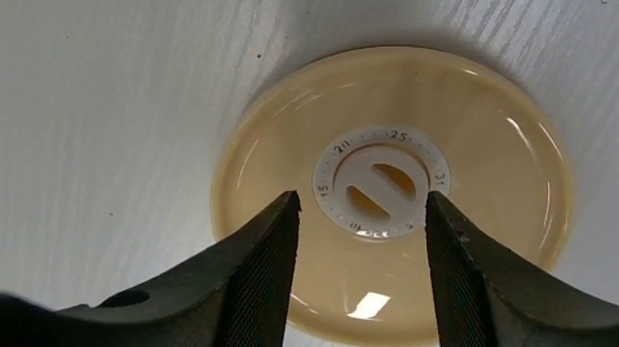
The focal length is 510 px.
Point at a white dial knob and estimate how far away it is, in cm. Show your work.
Pixel: (379, 183)
Edge pixels: (313, 181), (449, 181)
Size in the image = 449 − 313 = 136 px
True size ≈ 4.3 cm
Distance = focal length × true size / size in the image = 510 × 4.3 / 136 = 16.1 cm
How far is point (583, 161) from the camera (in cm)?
16.7
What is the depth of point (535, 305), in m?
0.075
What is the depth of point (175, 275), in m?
0.087
